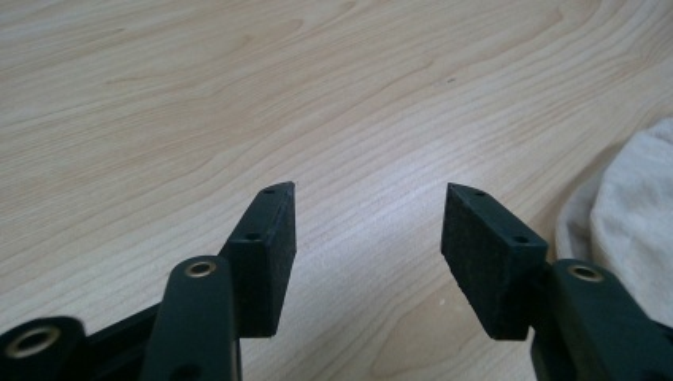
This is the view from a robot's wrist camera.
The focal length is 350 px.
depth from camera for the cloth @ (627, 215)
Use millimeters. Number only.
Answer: 166
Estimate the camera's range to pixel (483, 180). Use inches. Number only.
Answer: 7.0
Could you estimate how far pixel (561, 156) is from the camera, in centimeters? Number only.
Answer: 18.7
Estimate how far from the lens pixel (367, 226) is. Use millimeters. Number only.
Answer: 161
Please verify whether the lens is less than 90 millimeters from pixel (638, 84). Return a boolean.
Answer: False
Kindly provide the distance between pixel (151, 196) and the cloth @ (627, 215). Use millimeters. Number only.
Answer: 232
